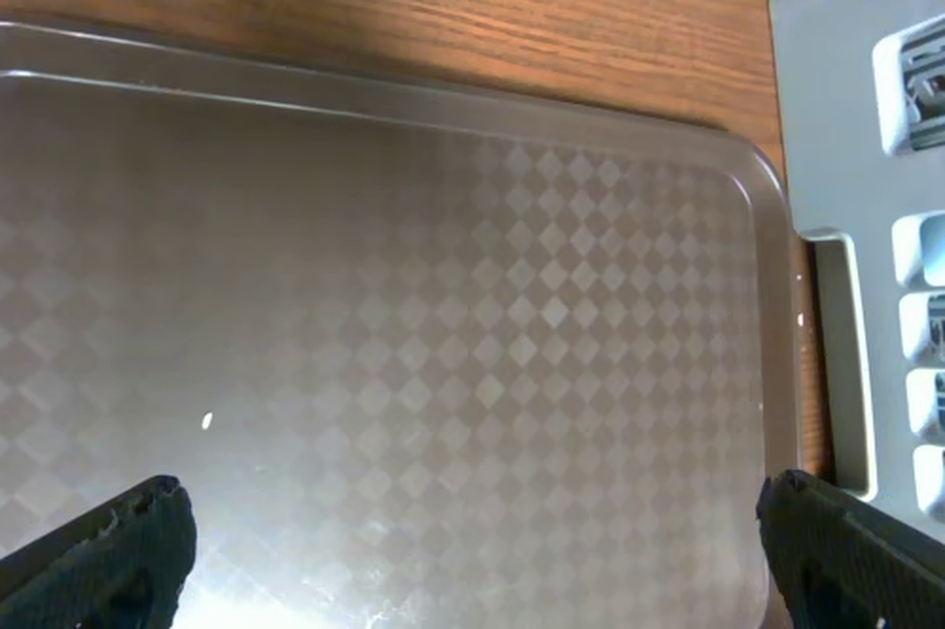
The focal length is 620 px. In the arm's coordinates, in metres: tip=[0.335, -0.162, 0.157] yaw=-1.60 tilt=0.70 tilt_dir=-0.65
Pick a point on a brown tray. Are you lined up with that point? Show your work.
Brown tray: pixel (398, 305)
Where the gripper would land if it went straight down: (285, 408)
Offset right in the image ≈ 0.046 m
Offset up in the image ≈ 0.042 m
Image right, in the arm's axes = (cos(yaw), sin(yaw)) = (cos(-1.60), sin(-1.60)) = (-0.029, -1.000)
Image up, in the arm's axes = (-sin(yaw), cos(yaw)) = (1.000, -0.029)
Move = offset right × image right + offset up × image up = 0.046 × (-0.029, -1.000) + 0.042 × (1.000, -0.029) = (0.041, -0.047) m
Goal = tip + move = (0.335, -0.162) + (0.041, -0.047) = (0.376, -0.209) m
Length of the move = √(0.041² + (-0.047)²) = 0.062 m
Lined up (within 0.02 m)? 0.062 ≥ 0.02, so no
